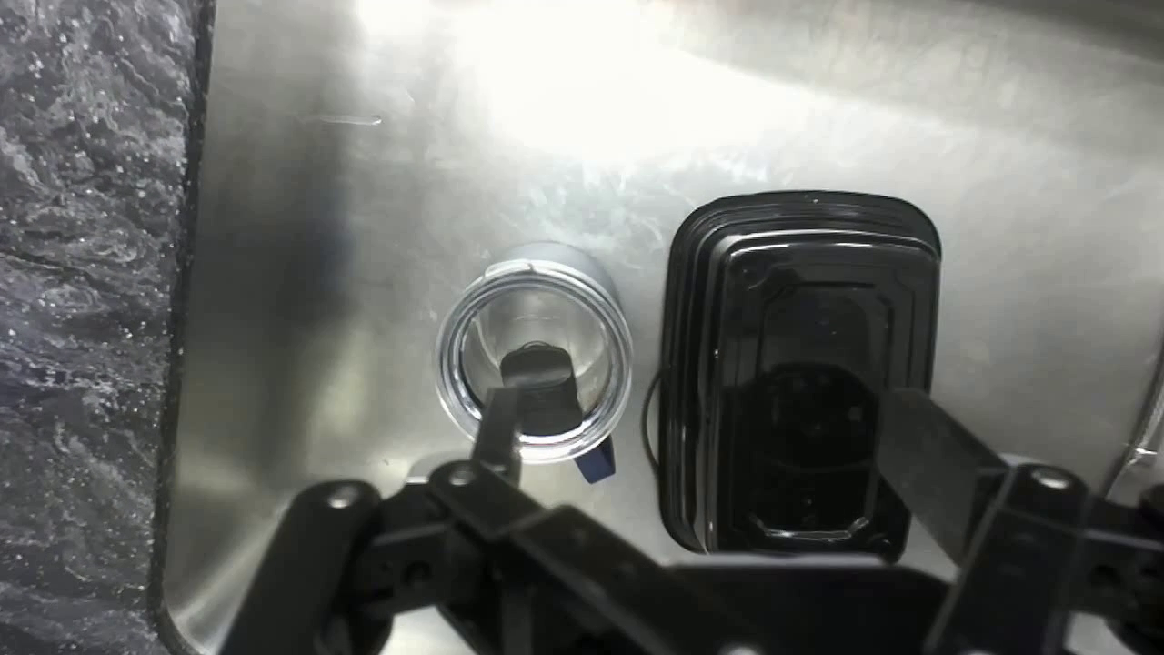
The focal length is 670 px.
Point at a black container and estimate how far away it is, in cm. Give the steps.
Pixel: (802, 269)
Opposite edges: (664, 366), (929, 380)
Size in pixels = sqrt((929 - 664)^2 + (380 - 366)^2) = 265 px
Physical size ≈ 14.1 cm
Depth = focal length * physical size / size in pixels = 670 * 14.1 / 265 = 35.6 cm
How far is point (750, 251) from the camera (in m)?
0.340
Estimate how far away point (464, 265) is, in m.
0.393
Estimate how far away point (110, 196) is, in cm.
25.0
